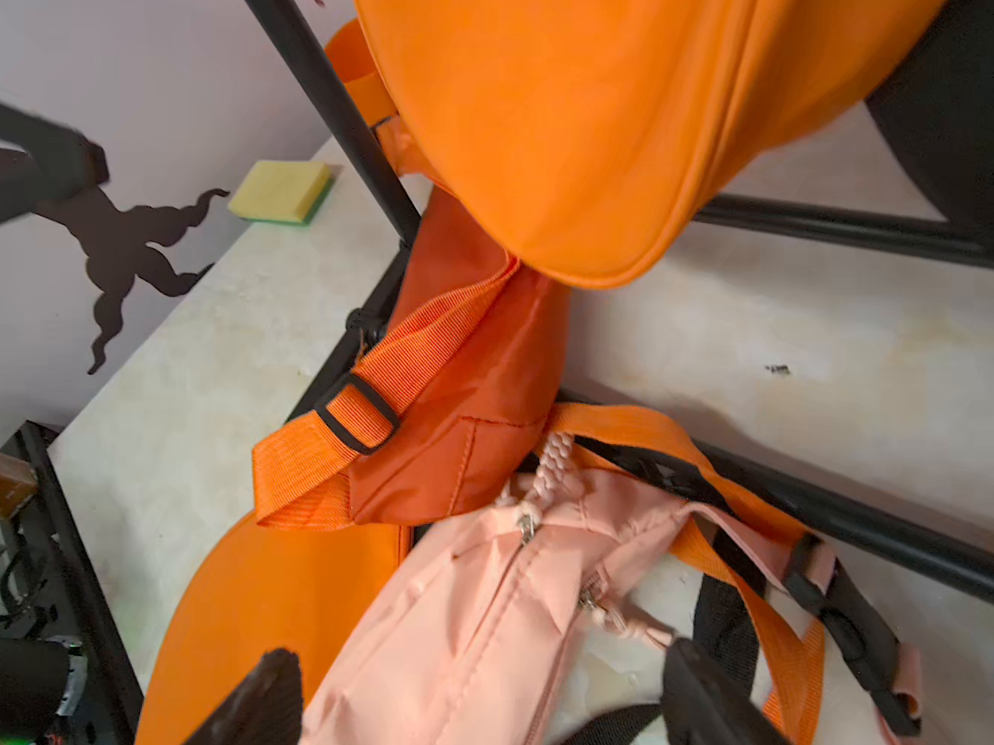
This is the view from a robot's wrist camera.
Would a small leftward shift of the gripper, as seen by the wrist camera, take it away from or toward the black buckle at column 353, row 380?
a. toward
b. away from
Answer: a.
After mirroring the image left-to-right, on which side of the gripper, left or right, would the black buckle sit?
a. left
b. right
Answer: b.
